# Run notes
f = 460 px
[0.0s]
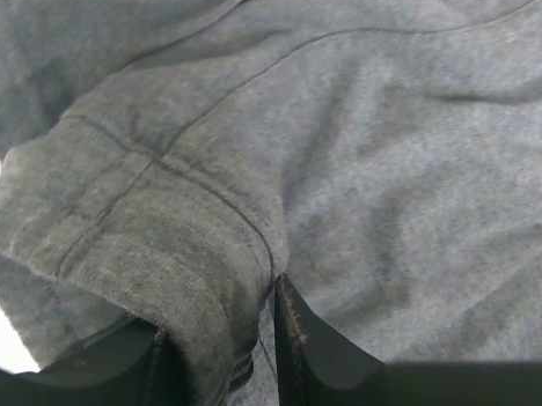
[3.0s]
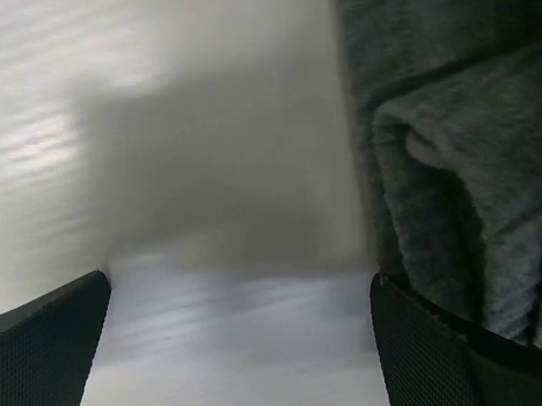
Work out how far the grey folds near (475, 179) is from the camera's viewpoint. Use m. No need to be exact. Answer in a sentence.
The grey folds near (475, 179) are at a depth of 0.12 meters.
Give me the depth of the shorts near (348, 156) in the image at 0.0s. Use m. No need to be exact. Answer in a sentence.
The range from the camera to the shorts near (348, 156) in the image at 0.0s is 0.16 meters.
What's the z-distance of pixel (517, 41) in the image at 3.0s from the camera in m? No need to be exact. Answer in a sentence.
Relative to the camera, pixel (517, 41) in the image at 3.0s sits at a depth of 0.12 meters.
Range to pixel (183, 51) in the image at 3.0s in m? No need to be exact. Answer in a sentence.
From where the picture was taken, pixel (183, 51) in the image at 3.0s is about 0.13 meters away.
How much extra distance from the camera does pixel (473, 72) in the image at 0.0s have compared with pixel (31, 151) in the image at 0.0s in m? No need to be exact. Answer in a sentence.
Depth-wise, pixel (473, 72) in the image at 0.0s exceeds pixel (31, 151) in the image at 0.0s by 0.05 meters.
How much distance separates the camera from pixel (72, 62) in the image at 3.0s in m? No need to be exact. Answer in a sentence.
Seen from the camera, pixel (72, 62) in the image at 3.0s lies at a depth of 0.13 meters.
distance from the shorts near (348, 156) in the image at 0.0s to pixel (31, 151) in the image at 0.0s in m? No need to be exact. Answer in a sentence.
The real-world distance between the shorts near (348, 156) in the image at 0.0s and pixel (31, 151) in the image at 0.0s is approximately 0.10 meters.
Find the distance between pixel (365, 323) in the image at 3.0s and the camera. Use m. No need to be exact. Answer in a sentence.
The camera depth at pixel (365, 323) in the image at 3.0s is 0.16 meters.
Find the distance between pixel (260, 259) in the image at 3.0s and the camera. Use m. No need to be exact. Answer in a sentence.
The distance from the camera to pixel (260, 259) in the image at 3.0s comes out to 0.15 meters.
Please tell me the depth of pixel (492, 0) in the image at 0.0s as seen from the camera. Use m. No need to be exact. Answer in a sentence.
The camera is separated from pixel (492, 0) in the image at 0.0s by 0.17 meters.
